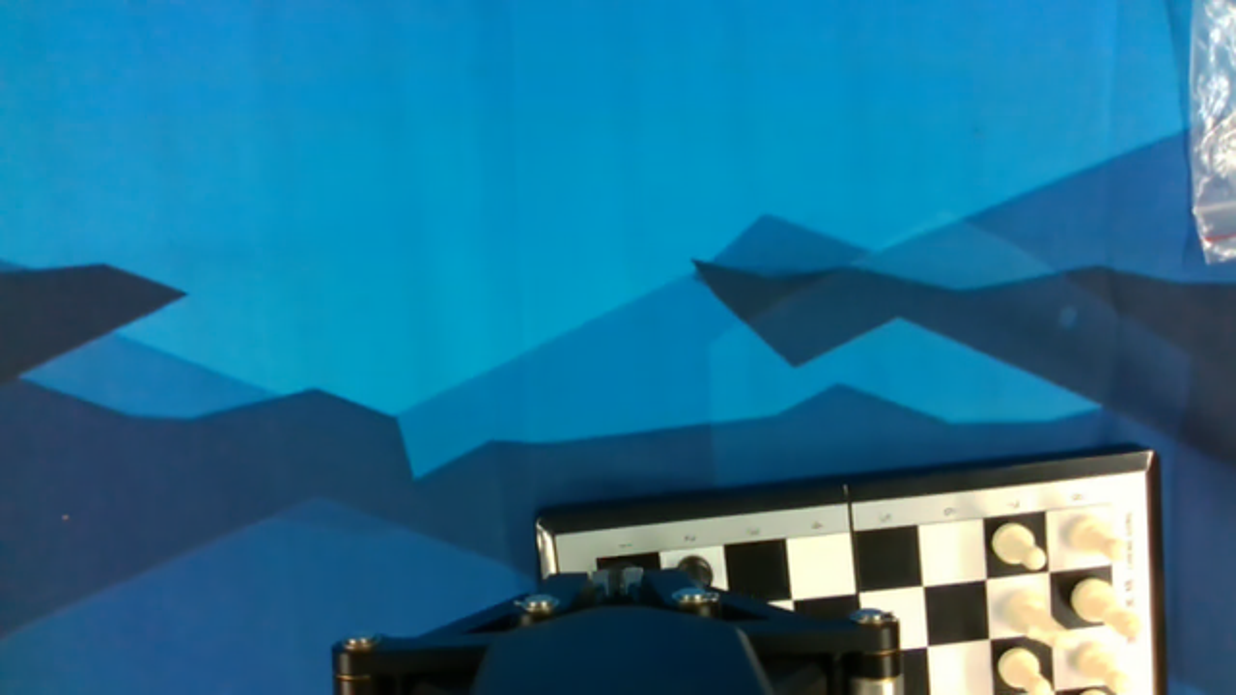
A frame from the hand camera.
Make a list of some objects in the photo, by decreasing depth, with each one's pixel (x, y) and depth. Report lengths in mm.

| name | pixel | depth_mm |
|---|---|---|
| white chess piece | [1026, 611] | 313 |
| white chess piece | [1095, 661] | 313 |
| black and white chessboard | [914, 547] | 311 |
| white chess piece | [1092, 533] | 310 |
| white chess piece | [1094, 599] | 309 |
| white chess piece | [1014, 543] | 308 |
| black chess piece | [698, 570] | 308 |

